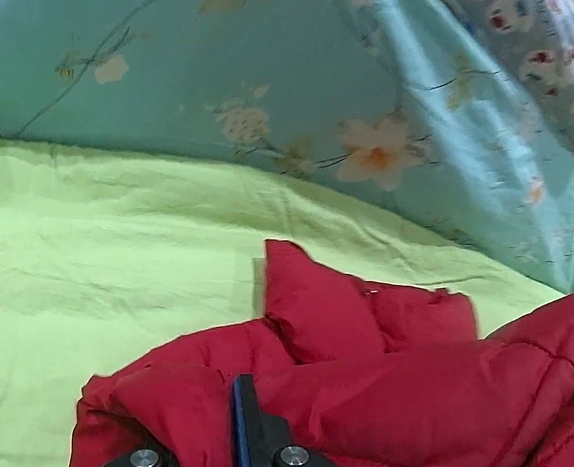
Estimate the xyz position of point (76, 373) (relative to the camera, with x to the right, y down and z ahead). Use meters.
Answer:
(-0.145, 0.094, 0.210)

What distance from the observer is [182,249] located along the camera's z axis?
1.050ft

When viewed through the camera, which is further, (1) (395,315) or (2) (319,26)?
(1) (395,315)

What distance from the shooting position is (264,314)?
30.2cm

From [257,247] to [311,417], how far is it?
24.4cm

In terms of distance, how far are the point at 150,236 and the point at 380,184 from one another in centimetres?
26.9

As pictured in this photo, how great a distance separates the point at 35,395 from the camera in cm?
18.5

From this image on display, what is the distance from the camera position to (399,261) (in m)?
0.448

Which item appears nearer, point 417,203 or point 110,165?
point 110,165

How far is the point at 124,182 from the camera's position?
0.332 meters

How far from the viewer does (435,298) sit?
37.9 centimetres

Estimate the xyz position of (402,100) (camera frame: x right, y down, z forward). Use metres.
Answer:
(0.123, -0.140, 0.352)

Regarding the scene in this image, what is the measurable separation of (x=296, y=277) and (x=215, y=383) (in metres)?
0.199

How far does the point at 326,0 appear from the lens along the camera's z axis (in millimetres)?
285

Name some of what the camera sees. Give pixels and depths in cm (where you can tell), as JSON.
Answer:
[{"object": "turquoise flowered quilt", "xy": [176, 55], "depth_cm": 29.8}, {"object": "green bed sheet", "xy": [29, 284], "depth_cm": 23.4}, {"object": "red padded jacket", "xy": [382, 390]}]

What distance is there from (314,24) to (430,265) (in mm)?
328

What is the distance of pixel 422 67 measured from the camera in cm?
33.7

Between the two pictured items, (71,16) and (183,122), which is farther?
(183,122)
